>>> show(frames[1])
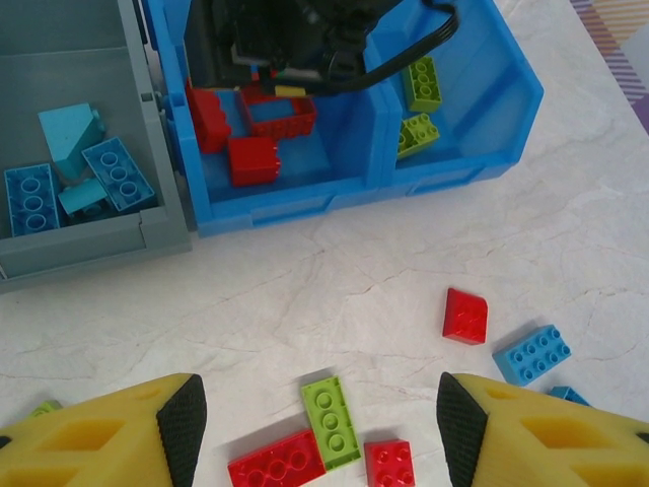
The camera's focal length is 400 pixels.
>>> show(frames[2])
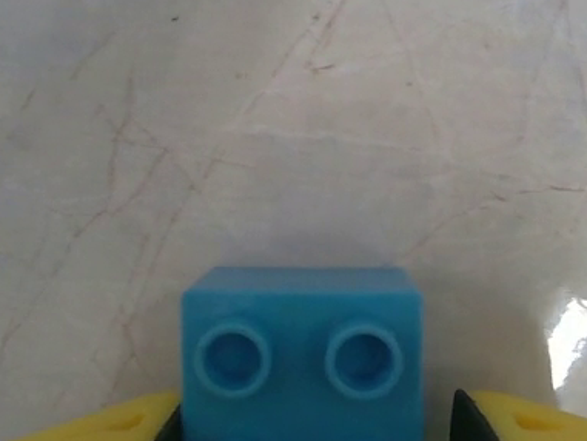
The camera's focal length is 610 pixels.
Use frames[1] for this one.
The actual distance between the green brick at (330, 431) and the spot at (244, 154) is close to 23.6 centimeters.
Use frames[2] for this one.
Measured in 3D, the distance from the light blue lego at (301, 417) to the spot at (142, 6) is 6.6 centimeters.
